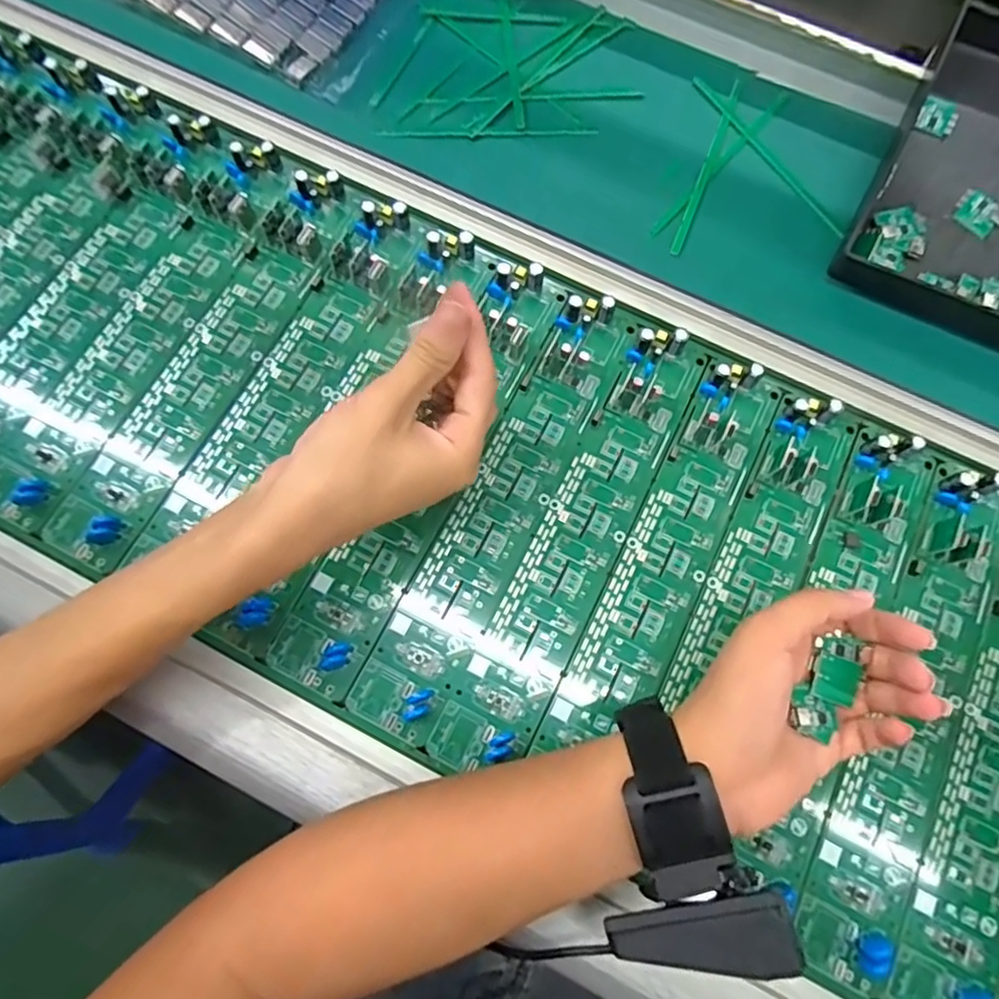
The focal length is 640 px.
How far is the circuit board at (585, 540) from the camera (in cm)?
36.0
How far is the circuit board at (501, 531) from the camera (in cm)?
36.2
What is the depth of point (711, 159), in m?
0.415
